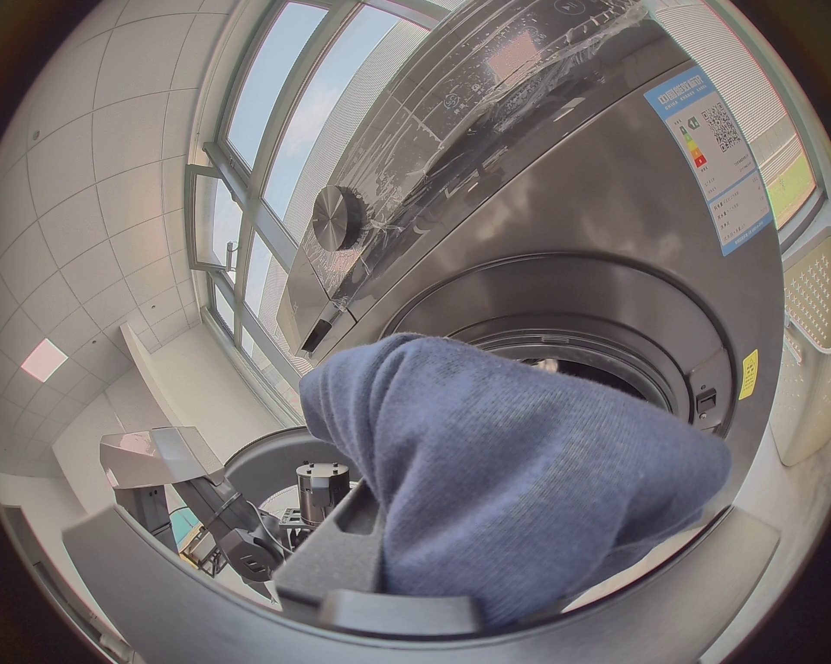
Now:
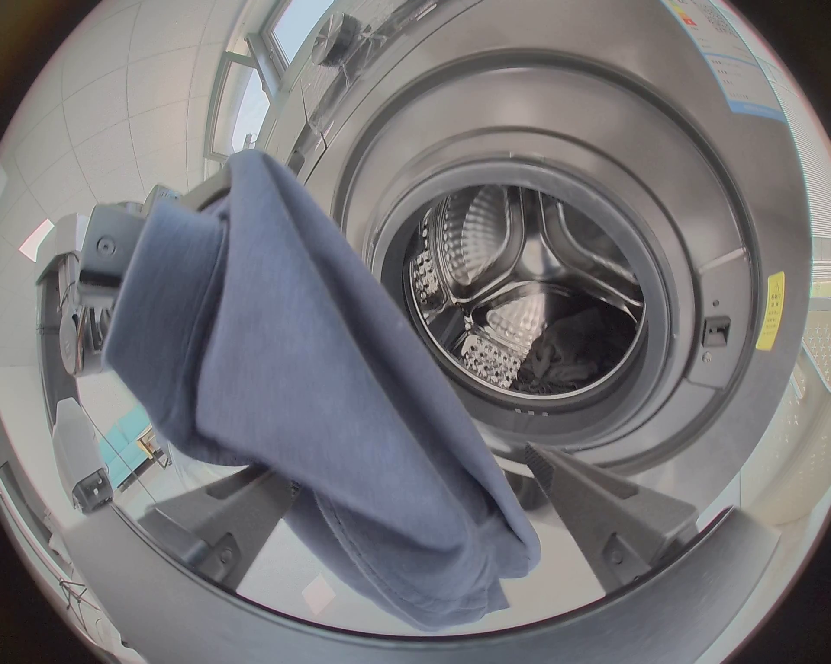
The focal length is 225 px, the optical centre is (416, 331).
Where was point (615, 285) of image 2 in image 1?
hidden
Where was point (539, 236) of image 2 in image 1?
hidden
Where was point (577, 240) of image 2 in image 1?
hidden
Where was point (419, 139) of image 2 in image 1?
[451, 322]
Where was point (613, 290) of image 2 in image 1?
hidden
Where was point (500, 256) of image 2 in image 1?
hidden
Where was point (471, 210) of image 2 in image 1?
hidden
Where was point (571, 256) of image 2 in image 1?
hidden
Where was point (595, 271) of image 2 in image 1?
hidden
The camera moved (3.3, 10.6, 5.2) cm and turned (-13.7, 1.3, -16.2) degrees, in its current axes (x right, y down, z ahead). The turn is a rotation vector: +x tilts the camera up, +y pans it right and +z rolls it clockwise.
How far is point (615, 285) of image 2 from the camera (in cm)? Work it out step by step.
Match in image 1: hidden, so can't triangulate
Estimated depth ≈ 32.9 cm
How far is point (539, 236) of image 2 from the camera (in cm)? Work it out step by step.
Match in image 1: hidden, so can't triangulate
Estimated depth ≈ 36.3 cm
